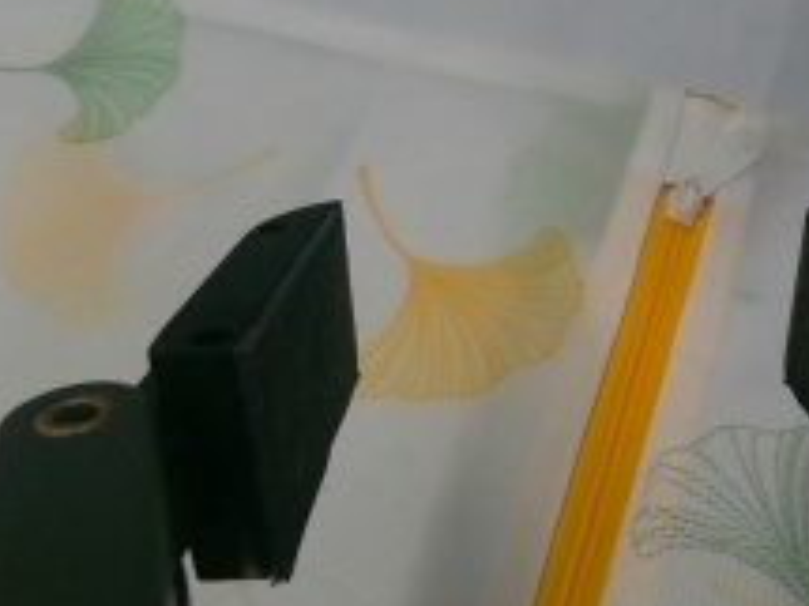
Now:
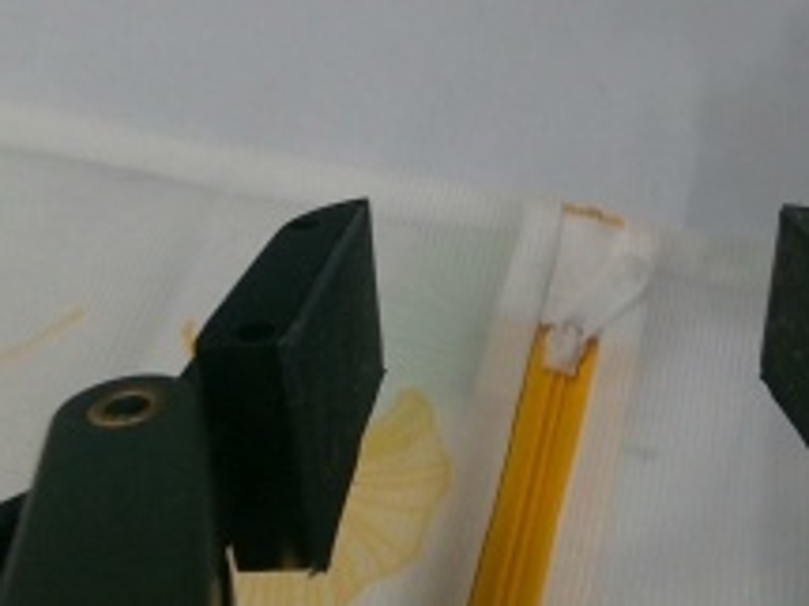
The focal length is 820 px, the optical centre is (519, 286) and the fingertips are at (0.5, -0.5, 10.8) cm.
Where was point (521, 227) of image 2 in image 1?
[648, 105]
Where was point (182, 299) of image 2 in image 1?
[356, 148]
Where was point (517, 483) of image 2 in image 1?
[639, 308]
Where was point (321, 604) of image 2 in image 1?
[475, 378]
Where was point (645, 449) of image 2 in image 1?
[750, 294]
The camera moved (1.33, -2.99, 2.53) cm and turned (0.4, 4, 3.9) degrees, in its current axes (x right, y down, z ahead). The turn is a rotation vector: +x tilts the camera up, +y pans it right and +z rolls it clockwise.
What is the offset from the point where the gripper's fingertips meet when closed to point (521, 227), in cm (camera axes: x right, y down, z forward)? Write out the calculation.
In image 1: (648, 105)
Lens distortion: small
With the camera's turn undone = (648, 105) rotated by (-0.4, -4, -3.9) degrees = (578, 106)
Disparity in y = 106 - 227 = -121 px
Pixels from centre = 106 - 286 = -180 px
Depth = (focal length * move down - pixels from centre * move ahead) / disparity = (820 * (-2.99) - (-180) * 2.53) / (-121) = (-2451.8 - (-455.4)) / (-121) = -1996.4 / (-121) = 16.5 cm
Right of the camera = (x - centre x) * depth / focal length = (521 - 519) * 16.5 / 820 = 0.0 cm
Down from the camera = (y - centre y) * depth / focal length = (227 - 286) * 16.5 / 820 = -1.2 cm
From the fingertips = (right, down, depth) - fingertips = (0.0, -1.2, 16.5) - (0.5, -0.5, 10.8) = (-0.5, -0.7, 5.7) cm
Between the fingers? no
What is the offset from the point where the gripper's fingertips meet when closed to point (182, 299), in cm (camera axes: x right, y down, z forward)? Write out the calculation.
In image 1: (356, 148)
Lens distortion: small
With the camera's turn undone = (356, 148) rotated by (-0.4, -4, -3.9) degrees = (287, 165)
Disparity in y = 165 - 299 = -134 px
Pixels from centre = 165 - 286 = -121 px
Depth = (focal length * move down - pixels from centre * move ahead) / disparity = (820 * (-2.99) - (-121) * 2.53) / (-134) = (-2451.8 - (-306.13)) / (-134) = -2145.67 / (-134) = 16.0 cm
Right of the camera = (x - centre x) * depth / focal length = (182 - 519) * 16.0 / 820 = -6.6 cm
Down from the camera = (y - centre y) * depth / focal length = (299 - 286) * 16.0 / 820 = 0.3 cm
From the fingertips = (right, down, depth) - fingertips = (-6.6, 0.3, 16.0) - (0.5, -0.5, 10.8) = (-7.1, 0.8, 5.2) cm
Between the fingers? no
